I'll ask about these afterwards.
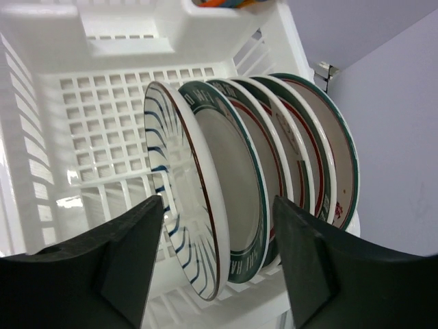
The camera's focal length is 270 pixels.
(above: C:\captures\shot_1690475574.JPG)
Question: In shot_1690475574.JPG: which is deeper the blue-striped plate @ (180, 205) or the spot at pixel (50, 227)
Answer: My answer is the blue-striped plate @ (180, 205).

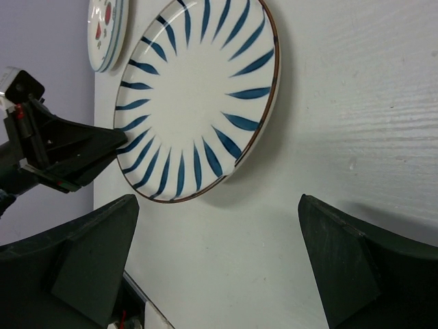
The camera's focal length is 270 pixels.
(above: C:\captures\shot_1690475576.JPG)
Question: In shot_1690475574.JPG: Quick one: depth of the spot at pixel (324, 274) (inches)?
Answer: Close to 3.0 inches.

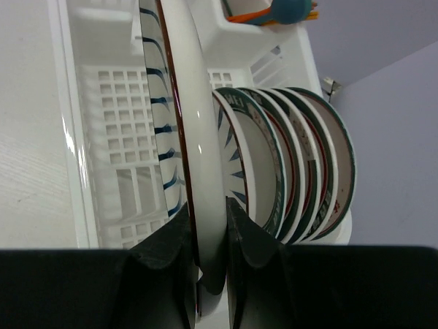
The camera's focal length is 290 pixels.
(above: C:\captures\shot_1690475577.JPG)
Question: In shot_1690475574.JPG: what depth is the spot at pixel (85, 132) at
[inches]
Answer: Somewhere near 13.1 inches.

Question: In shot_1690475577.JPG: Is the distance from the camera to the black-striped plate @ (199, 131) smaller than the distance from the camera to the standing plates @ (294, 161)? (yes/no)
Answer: Yes.

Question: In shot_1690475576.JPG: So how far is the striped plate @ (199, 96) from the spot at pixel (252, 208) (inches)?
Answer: Roughly 4.6 inches in a straight line.

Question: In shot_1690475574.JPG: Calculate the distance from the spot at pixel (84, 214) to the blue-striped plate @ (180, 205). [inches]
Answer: Approximately 3.9 inches.

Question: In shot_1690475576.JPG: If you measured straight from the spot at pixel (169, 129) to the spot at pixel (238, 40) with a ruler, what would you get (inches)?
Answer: Roughly 4.4 inches.

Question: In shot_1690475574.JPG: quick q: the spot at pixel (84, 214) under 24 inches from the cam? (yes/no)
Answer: Yes.

